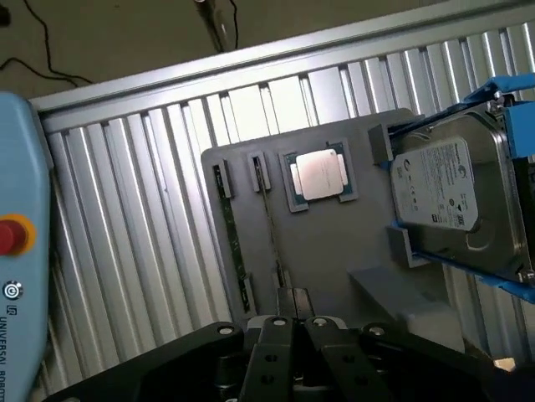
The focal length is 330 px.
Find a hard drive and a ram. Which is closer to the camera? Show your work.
Hard drive: pixel (447, 196), depth ≈ 22.2 cm
Ram: pixel (233, 239), depth ≈ 30.1 cm
Depths: 22.2 < 30.1
Answer: hard drive
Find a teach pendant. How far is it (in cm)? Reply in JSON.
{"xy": [17, 251], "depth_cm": 28.3}
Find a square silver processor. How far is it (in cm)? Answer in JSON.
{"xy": [322, 176], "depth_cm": 30.1}
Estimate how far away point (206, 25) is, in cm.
57.1
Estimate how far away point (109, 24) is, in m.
1.171
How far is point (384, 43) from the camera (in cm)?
31.9
